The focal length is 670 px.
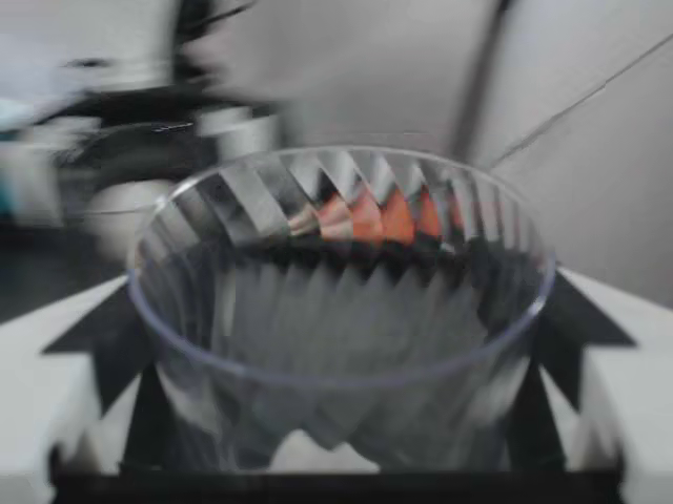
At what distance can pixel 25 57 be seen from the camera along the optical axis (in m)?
0.898

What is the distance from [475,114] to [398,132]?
0.416 ft

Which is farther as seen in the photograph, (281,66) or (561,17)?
(281,66)

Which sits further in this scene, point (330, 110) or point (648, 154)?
point (330, 110)

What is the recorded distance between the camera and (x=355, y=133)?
105.3cm

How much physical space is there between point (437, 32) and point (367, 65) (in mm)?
113

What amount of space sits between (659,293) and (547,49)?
382 millimetres

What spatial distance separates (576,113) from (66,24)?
27.38 inches

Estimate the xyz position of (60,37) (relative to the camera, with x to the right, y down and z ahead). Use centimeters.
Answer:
(-37.2, -30.7, 91.2)

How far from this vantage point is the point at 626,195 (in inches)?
35.54

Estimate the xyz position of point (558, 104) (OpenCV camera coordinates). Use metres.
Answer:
(0.303, -0.212, 0.899)

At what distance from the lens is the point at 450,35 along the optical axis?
0.944 m

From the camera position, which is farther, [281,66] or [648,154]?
[281,66]

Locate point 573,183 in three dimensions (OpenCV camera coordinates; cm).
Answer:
(32.7, -10.7, 91.2)

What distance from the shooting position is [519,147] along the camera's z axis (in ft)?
2.903

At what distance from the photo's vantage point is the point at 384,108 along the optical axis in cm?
102.1

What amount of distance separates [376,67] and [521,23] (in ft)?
0.709

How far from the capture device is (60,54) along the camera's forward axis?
3.029 ft

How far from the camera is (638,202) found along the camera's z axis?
2.959 ft

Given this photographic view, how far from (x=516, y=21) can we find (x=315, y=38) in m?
0.291

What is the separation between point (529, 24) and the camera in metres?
0.874
